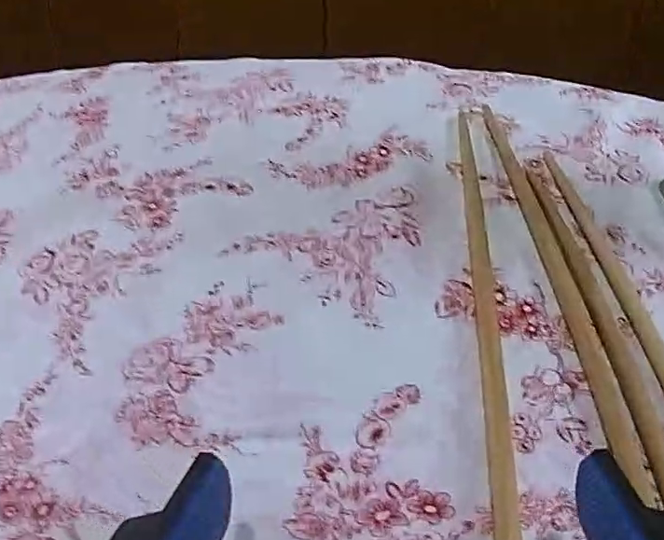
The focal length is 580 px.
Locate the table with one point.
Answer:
(54, 288)

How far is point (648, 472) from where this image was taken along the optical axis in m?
0.144

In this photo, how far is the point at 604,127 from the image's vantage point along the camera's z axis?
0.952ft

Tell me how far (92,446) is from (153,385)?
0.091 ft

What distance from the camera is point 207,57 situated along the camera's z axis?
139.4cm

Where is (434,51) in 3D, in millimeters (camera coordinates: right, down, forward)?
(239, -544, 1333)

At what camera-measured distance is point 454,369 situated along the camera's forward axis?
0.175m

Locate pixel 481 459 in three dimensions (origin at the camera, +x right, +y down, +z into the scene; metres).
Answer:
(0.042, 0.053, 0.152)

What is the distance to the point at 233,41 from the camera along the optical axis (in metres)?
1.360

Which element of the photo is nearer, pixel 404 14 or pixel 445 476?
pixel 445 476

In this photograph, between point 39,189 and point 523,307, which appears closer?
point 523,307

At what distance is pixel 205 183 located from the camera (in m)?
0.249

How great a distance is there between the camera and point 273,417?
164mm

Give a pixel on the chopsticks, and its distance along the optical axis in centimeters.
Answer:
(492, 381), 17.0 centimeters

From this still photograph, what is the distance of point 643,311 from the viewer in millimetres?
187

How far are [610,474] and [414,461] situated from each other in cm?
6.5

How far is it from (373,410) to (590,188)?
15.8 cm

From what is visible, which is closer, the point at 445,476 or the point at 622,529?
the point at 622,529

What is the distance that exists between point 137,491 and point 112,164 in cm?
17.1
